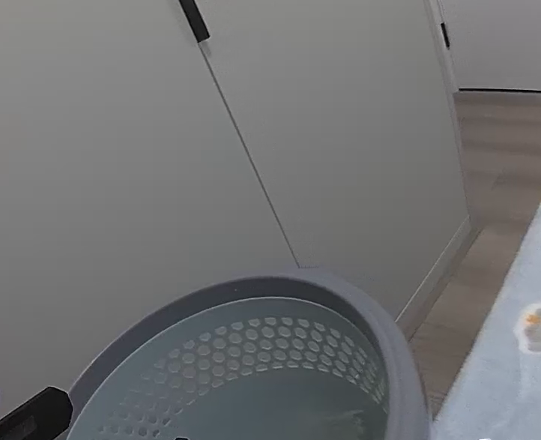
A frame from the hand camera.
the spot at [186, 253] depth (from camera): 0.482 m
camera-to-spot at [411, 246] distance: 0.807 m
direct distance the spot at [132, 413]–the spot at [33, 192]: 0.206 m
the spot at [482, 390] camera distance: 0.195 m
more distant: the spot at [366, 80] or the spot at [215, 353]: the spot at [366, 80]
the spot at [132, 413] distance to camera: 0.338 m
